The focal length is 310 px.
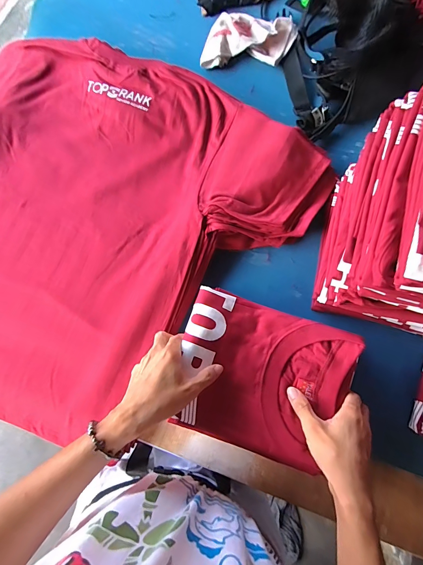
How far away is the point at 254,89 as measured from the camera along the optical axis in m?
0.634

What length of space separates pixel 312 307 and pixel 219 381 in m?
0.202

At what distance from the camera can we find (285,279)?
525mm

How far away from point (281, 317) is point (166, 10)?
755mm

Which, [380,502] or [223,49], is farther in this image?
[223,49]

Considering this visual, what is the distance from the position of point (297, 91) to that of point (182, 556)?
2.447 feet

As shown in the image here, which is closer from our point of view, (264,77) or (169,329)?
(169,329)

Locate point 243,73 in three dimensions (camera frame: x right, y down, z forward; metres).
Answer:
(0.067, -0.439, 0.643)

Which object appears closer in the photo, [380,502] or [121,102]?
[380,502]

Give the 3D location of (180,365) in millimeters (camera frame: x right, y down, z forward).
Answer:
(-39, 107, 391)

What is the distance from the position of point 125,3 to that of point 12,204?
0.559 metres

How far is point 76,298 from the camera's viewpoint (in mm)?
491

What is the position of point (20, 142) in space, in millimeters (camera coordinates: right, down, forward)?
(-363, -266, 580)

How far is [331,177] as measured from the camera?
0.546 meters

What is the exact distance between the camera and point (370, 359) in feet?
1.650

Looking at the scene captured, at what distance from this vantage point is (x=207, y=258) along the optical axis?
508 mm

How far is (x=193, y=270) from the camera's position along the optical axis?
19.65 inches

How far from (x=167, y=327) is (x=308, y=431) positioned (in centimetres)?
24.3

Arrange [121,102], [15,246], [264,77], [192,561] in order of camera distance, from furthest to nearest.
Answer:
1. [264,77]
2. [121,102]
3. [15,246]
4. [192,561]

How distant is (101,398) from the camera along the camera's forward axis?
1.491 ft

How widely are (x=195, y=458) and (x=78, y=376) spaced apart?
8.44 inches

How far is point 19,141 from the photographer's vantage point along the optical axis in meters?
0.581

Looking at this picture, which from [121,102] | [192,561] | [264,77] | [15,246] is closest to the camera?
[192,561]
